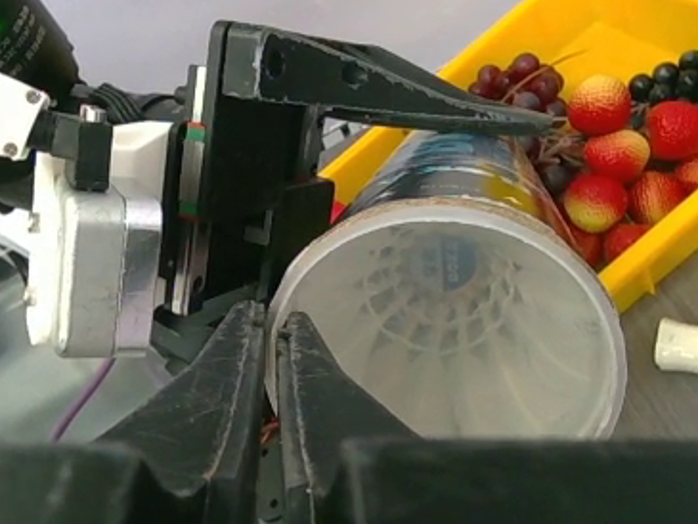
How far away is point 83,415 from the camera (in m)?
0.67

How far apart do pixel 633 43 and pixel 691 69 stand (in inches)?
3.83

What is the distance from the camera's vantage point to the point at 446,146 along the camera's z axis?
225 millimetres

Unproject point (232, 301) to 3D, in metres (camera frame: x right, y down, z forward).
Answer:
(-0.041, 0.014, 0.263)

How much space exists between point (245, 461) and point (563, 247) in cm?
8.1

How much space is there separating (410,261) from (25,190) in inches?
7.12

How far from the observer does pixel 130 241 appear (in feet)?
0.58

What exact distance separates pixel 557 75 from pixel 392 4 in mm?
222

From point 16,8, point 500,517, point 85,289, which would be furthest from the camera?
point 16,8

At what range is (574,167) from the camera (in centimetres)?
50.2

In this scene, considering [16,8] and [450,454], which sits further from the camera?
[16,8]

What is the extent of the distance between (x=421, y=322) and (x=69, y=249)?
8.3cm

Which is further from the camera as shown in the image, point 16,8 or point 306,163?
point 306,163

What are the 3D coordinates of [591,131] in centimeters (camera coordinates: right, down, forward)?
(15.5, -8.5, 49.3)

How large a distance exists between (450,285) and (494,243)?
0.02 meters

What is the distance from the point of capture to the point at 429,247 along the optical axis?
16.4cm

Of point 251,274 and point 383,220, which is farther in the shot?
point 251,274

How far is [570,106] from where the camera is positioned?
494 millimetres

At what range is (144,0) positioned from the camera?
65.1 cm

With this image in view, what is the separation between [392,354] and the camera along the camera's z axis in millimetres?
167

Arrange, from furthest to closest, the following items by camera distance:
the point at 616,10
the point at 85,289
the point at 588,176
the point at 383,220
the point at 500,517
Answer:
the point at 616,10
the point at 588,176
the point at 85,289
the point at 383,220
the point at 500,517

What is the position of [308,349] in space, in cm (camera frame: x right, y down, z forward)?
(-0.6, 1.4, 11.8)

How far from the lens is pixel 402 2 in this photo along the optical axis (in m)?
0.72
